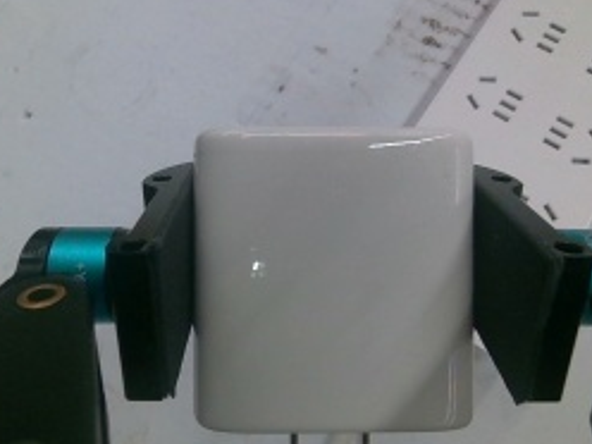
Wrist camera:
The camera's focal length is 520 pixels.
- Is the white square plug adapter wider than 30 mm in width? Reply YES or NO.
- YES.
- Would getting the power strip to the white square plug adapter involve moving it closer to the camera or farther from the camera?
- Closer.
- Where is the power strip relative to the white square plug adapter in the image, left or right?
- Right.
